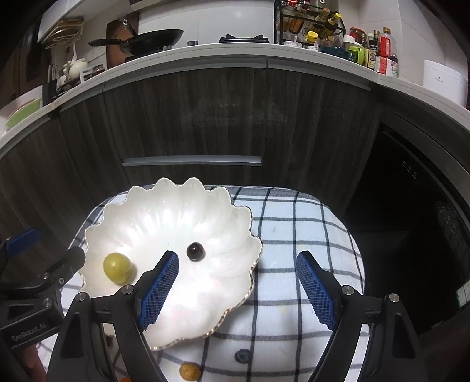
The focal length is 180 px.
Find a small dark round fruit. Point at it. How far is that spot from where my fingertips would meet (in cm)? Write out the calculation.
Where the fingertips would meet: at (239, 252), depth ≈ 12.9 cm
Small dark round fruit: at (194, 251), depth ≈ 26.0 cm
Forward = object depth - fingertip depth = 26.0 - 12.9 = 13.1 cm
Right of the fingertips ≈ -6.5 cm
Down from the fingertips ≈ 3.7 cm
Total distance = sqrt(forward^2 + right^2 + down^2) = sqrt(13.1^2 + (-6.5)^2 + 3.7^2) = 15.1 cm
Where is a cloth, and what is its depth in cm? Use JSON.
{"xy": [276, 324], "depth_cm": 19.9}
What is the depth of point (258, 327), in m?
0.197
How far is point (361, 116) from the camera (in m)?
0.463
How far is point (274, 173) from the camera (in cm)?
66.2
